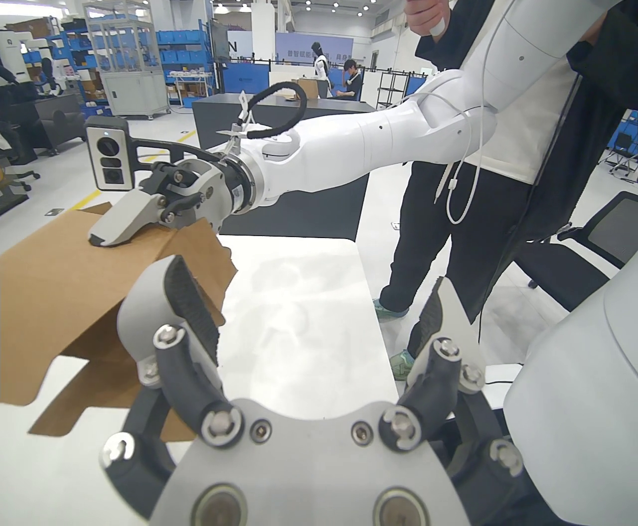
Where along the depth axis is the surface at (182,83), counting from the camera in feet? 17 feet from the camera.
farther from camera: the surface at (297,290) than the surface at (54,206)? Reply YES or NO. NO
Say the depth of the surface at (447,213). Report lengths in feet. Close to 2 feet.
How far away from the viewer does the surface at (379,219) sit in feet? That's 7 feet.
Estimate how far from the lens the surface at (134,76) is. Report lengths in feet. I'd estimate 13 feet.
